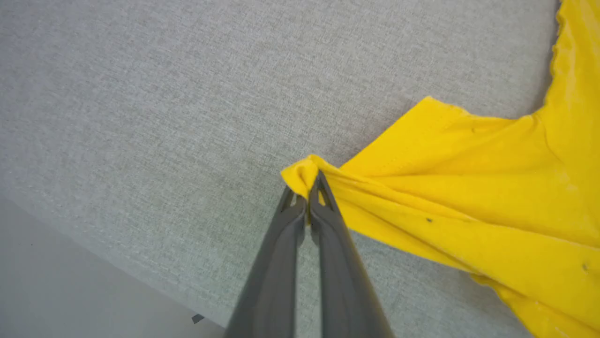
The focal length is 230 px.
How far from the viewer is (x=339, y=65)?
0.448 ft

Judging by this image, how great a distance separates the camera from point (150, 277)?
0.385ft

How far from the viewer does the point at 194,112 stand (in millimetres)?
131

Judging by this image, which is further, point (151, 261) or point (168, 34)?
point (168, 34)

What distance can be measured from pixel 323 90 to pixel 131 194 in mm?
123

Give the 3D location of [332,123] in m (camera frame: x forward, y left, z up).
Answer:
(0.129, -0.019, 0.021)

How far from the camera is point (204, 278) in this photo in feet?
0.386

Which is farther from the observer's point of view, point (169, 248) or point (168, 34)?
point (168, 34)

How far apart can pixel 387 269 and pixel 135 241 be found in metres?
0.136

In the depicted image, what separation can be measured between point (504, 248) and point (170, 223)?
0.586 feet

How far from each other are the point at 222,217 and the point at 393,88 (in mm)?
120

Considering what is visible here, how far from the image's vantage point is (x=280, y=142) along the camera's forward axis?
12.7 cm

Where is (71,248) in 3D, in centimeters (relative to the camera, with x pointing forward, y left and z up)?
(12.4, 13.0, -5.1)

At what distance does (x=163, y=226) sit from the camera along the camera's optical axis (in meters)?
0.121

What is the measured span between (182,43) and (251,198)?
0.345 ft

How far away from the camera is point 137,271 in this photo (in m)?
0.118

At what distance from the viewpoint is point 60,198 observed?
125mm

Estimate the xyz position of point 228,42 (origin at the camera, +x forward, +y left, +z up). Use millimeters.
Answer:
(139, 43, 72)

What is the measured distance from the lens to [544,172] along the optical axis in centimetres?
12.8

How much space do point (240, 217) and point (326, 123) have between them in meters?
0.069
